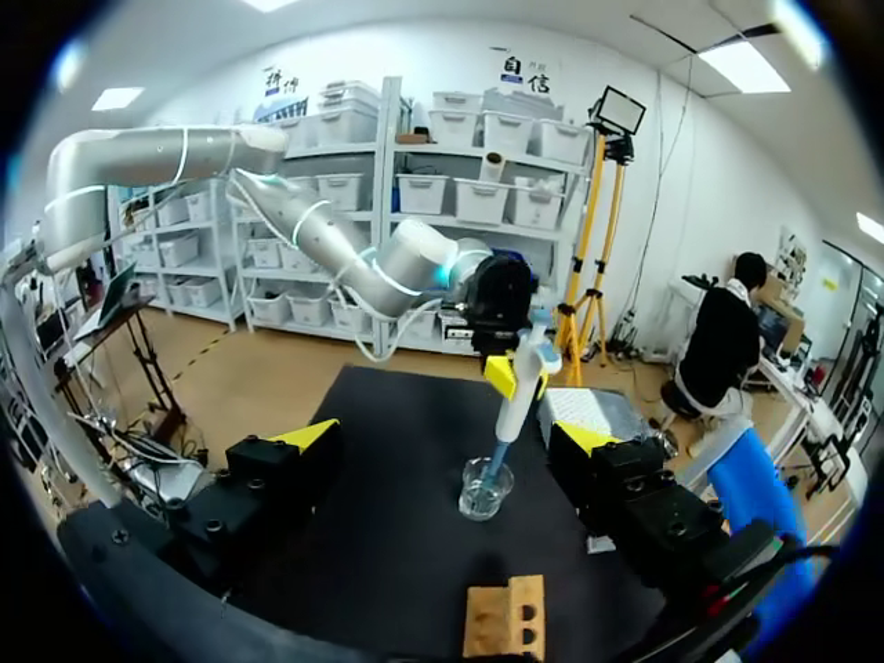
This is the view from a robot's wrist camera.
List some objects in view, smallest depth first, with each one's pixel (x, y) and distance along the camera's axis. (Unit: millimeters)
white plastic bin: [554, 140]; 1304 mm
white plastic bin: [442, 100]; 1329 mm
white plastic bin: [507, 134]; 1357 mm
white plastic bin: [352, 125]; 1373 mm
white plastic bin: [448, 127]; 1404 mm
white plastic bin: [478, 202]; 1447 mm
white plastic bin: [420, 194]; 1540 mm
white plastic bin: [343, 189]; 1544 mm
yellow tripod: [567, 310]; 1611 mm
white plastic bin: [293, 260]; 1757 mm
white plastic bin: [264, 253]; 1790 mm
white plastic bin: [275, 310]; 1875 mm
white plastic bin: [307, 303]; 1894 mm
white plastic bin: [351, 318]; 1928 mm
white plastic bin: [202, 292]; 1978 mm

